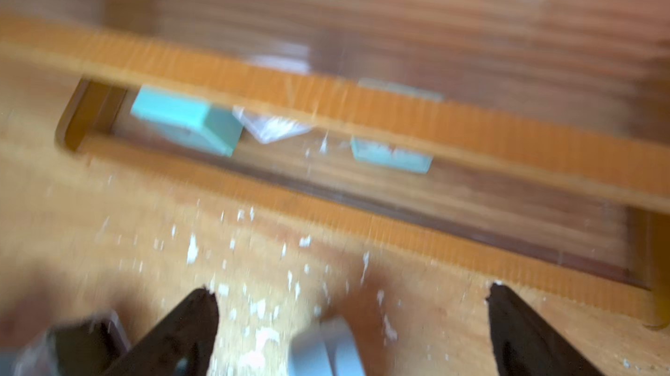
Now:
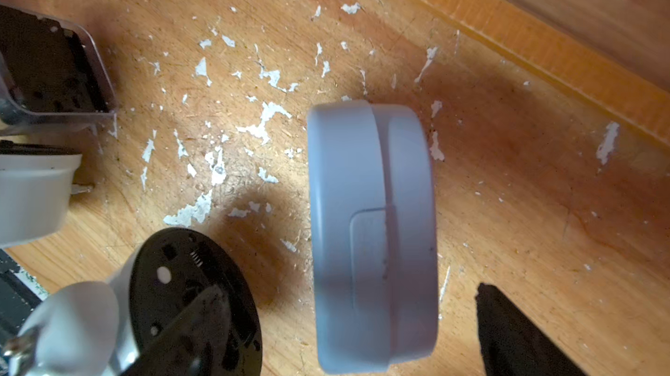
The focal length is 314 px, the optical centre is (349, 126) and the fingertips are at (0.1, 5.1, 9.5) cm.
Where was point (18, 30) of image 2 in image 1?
[70, 344]
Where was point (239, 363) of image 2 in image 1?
out of view
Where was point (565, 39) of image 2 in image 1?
[438, 236]
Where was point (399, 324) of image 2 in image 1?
out of view
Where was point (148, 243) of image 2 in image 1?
out of view
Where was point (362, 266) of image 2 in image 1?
out of view
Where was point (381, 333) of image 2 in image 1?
out of view
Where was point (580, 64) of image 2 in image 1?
[451, 248]
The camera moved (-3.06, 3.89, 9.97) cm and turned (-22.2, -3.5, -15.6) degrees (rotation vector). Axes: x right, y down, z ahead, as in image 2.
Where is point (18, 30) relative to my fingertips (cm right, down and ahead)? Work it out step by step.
In image 1: (70, 344)
Lens distortion: small, but non-square pixels can throw off triangulation
Depth ≈ 16.3 cm
Right of the camera ≈ -17.3 cm
Down from the camera ≈ -4.7 cm
Offset = (right, down, depth) - fingertips = (-17.3, -4.7, 16.3) - (0.1, 5.1, 9.5) = (-17.4, -9.8, 6.8) cm
Between the fingers? no
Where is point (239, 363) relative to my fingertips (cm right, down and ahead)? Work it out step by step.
In image 1: out of view, so can't triangulate
Depth ≈ 15.2 cm
Right of the camera ≈ -5.4 cm
Down from the camera ≈ 10.7 cm
Offset = (right, down, depth) - fingertips = (-5.4, 10.7, 15.2) - (0.1, 5.1, 9.5) = (-5.5, 5.6, 5.7) cm
Between the fingers? no
